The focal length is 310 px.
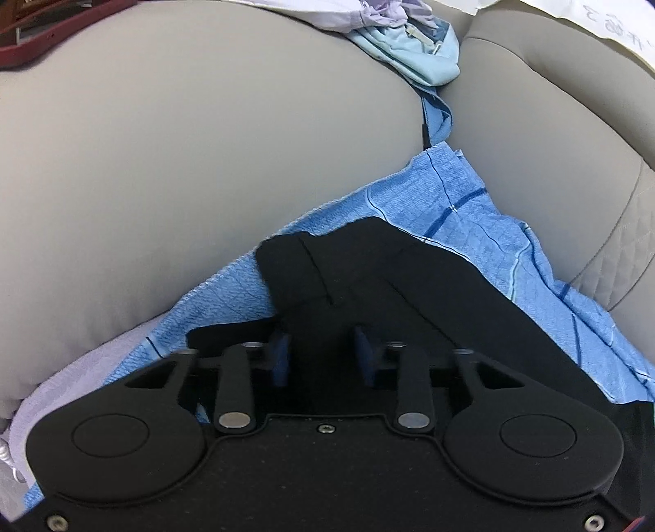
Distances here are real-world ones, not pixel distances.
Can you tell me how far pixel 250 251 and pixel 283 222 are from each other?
0.109 ft

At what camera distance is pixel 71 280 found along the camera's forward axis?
12.1 centimetres

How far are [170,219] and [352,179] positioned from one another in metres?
0.159

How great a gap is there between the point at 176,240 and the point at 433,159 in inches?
11.37

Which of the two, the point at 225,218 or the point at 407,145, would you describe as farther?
the point at 407,145

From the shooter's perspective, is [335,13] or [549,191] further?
[549,191]

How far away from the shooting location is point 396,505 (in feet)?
0.124

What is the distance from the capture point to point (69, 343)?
0.392ft

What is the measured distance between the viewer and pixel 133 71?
0.149 m

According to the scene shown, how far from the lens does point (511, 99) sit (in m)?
0.337

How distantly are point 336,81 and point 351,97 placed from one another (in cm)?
2.2

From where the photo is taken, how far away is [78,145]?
0.124m

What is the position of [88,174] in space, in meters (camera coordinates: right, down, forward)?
(-0.134, -0.048, 0.128)

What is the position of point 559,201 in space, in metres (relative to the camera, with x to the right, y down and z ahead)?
(0.309, -0.080, 0.321)

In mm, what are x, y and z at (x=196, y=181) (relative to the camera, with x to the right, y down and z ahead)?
(-81, -49, 173)

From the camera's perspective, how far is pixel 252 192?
0.200 meters

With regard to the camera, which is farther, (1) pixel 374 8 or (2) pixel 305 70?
(1) pixel 374 8

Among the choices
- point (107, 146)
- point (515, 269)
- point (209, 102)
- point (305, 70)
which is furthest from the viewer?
point (515, 269)

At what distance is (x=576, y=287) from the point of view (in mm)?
326

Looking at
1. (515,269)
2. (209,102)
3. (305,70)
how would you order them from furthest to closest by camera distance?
(515,269) → (305,70) → (209,102)

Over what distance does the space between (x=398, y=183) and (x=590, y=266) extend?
0.301 meters

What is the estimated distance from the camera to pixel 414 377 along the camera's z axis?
0.079m
